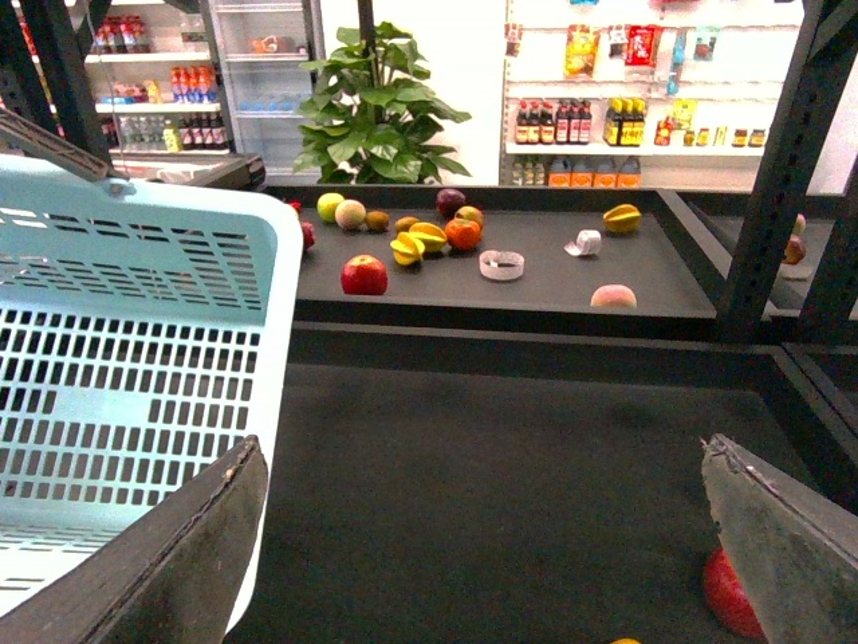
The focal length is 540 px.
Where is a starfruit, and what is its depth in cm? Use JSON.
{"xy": [621, 216], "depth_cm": 133.7}
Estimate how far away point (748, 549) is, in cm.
8.6
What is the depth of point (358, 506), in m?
0.625
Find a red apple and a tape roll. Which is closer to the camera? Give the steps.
Red apple: pixel (362, 275), depth ≈ 105.6 cm
Tape roll: pixel (502, 264), depth ≈ 117.5 cm
Depths: 105.6 < 117.5
Closer to the camera: red apple
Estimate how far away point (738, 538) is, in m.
0.089
